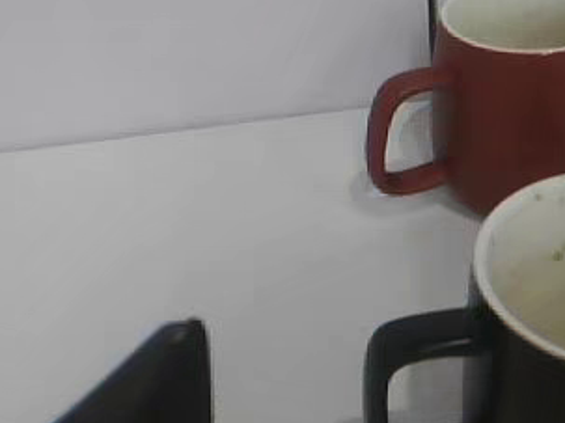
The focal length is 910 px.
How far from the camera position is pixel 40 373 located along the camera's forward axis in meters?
0.357

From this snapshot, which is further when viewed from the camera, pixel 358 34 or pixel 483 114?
pixel 358 34

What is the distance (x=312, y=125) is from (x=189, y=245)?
106 millimetres

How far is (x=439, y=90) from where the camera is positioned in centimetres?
37.7

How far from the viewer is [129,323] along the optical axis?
37.1 centimetres

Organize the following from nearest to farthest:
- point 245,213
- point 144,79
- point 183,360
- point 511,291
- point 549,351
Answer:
point 183,360
point 549,351
point 511,291
point 245,213
point 144,79

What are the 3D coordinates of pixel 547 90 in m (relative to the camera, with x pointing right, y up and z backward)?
(0.103, 0.047, -0.347)

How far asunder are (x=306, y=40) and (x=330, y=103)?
1.55 inches

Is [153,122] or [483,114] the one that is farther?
[153,122]

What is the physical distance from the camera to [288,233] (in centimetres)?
40.5

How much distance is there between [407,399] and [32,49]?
26.2 cm

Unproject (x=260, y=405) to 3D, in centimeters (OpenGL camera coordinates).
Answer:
(-0.7, -6.7, -32.7)

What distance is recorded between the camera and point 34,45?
461mm

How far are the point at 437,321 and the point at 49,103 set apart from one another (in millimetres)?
294

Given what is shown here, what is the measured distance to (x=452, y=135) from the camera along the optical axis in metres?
0.380

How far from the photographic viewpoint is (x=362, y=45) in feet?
1.528

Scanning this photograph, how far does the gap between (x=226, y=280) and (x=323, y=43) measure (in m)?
0.146

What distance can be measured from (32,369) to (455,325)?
0.592 feet

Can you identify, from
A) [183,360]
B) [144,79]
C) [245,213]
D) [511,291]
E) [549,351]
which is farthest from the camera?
[144,79]

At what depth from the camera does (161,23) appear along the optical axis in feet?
1.497

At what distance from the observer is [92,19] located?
45.4 cm

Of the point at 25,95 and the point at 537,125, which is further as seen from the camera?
the point at 25,95

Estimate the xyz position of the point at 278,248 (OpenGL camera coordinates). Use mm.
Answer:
(-1, -16, -396)
